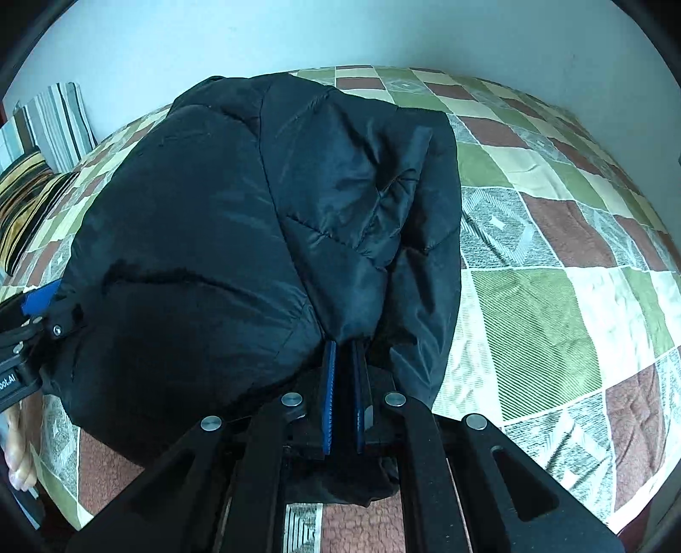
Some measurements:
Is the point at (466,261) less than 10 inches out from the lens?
Yes
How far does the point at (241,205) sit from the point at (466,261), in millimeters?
~153 millimeters
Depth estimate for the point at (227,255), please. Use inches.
~4.6 inches
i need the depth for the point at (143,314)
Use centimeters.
~10.3 centimeters
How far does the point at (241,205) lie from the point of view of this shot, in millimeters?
~130 millimeters
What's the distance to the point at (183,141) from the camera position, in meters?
~0.134 meters
